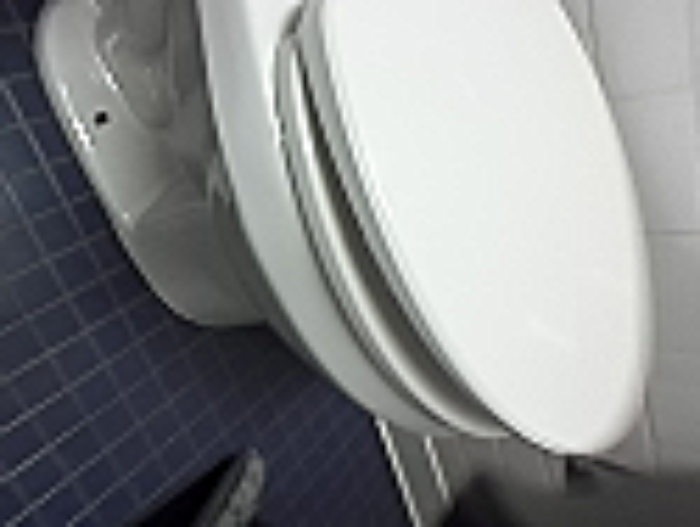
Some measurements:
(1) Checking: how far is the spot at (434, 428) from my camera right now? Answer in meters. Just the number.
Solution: 0.454
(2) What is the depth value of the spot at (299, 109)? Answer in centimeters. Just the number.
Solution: 32.4
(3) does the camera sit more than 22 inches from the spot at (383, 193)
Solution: no
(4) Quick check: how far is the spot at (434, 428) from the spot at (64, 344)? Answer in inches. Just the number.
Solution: 18.2
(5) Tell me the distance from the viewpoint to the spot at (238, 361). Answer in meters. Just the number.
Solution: 0.799
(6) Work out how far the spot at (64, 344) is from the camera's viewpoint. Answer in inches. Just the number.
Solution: 23.8
